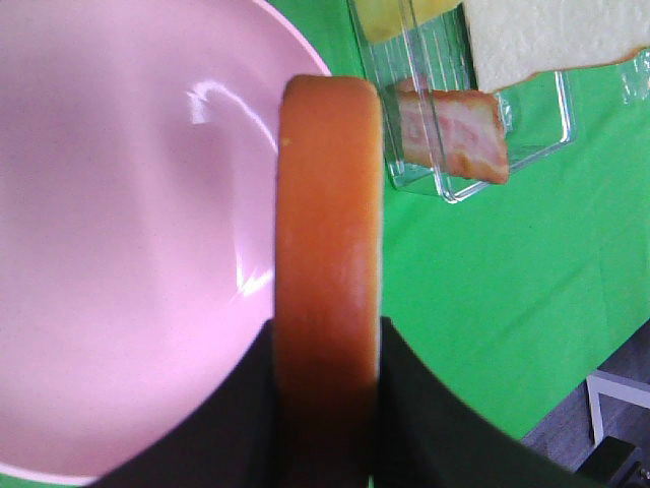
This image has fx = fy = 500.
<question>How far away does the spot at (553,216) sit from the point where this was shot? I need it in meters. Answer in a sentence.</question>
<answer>From where the picture was taken, the spot at (553,216) is about 0.421 meters away.</answer>
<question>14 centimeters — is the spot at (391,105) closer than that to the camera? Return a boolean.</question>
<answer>False</answer>
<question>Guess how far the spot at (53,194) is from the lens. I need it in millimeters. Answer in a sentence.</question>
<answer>The camera is separated from the spot at (53,194) by 201 millimeters.</answer>
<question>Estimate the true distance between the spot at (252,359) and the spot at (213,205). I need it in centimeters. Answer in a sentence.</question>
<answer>The distance of the spot at (252,359) from the spot at (213,205) is about 15.4 centimeters.</answer>
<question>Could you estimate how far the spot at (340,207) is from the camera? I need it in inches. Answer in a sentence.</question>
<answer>The depth of the spot at (340,207) is 3.4 inches.</answer>
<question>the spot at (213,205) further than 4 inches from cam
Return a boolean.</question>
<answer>True</answer>
